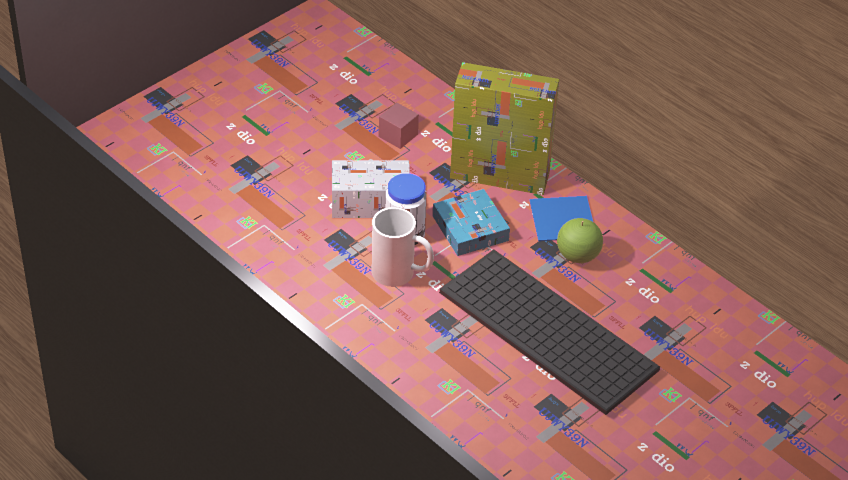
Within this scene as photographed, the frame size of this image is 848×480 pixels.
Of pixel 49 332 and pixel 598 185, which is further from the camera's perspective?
pixel 598 185

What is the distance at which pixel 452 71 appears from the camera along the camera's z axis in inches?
185.88

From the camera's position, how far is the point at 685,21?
4.890m

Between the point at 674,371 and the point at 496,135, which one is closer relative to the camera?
the point at 674,371

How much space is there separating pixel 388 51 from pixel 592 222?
61.3cm

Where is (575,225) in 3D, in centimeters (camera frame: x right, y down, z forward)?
(24.9, -2.4, 310.4)

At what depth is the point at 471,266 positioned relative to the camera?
3108mm

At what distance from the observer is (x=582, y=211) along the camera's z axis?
3223 millimetres

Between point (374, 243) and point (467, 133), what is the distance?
28.2 cm

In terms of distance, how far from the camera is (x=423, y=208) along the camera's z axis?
3.105 metres

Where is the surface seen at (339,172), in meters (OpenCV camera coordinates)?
(-0.142, -0.114, 3.179)

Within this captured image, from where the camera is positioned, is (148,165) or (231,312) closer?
(231,312)

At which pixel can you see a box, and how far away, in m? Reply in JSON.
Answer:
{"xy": [503, 128], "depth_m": 3.165}

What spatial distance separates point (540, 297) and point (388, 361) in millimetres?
276

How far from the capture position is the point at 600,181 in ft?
14.621

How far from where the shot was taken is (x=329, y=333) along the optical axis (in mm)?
3014

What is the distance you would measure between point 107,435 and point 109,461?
86mm

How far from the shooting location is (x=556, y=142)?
4.548 metres
